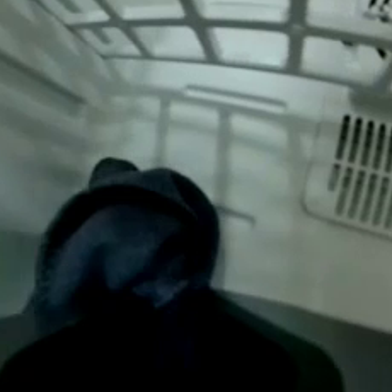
hey which is further back, point (356, 214) or point (188, 123)
Use a full sentence.
Answer: In this photo, of point (356, 214) and point (188, 123), the more distant one is point (188, 123).
Please tell me whether point (265, 145) or the bunched cloth seen at (132, 240) is farther from the camera. Use a full sentence.
Answer: Seen from the camera, of point (265, 145) and the bunched cloth seen at (132, 240) the further one is point (265, 145).
In this picture, how far from the camera is point (346, 259) in inches? Use a full sentence.
Answer: In camera coordinates, point (346, 259) has a depth of 4.3 inches.
distance camera point (372, 106)
In inches, please. Use a full sentence.
Answer: Along the camera's viewing axis, point (372, 106) is 4.2 inches out.
How far into the scene is point (113, 244), counting from the camera in inches? Use a full sentence.
Answer: Point (113, 244) has a depth from the camera of 3.9 inches.
Please tell me the depth of point (341, 50) as seen from the camera. In inches, please. Use a full sentence.
Answer: From the lens, point (341, 50) is about 4.4 inches away.
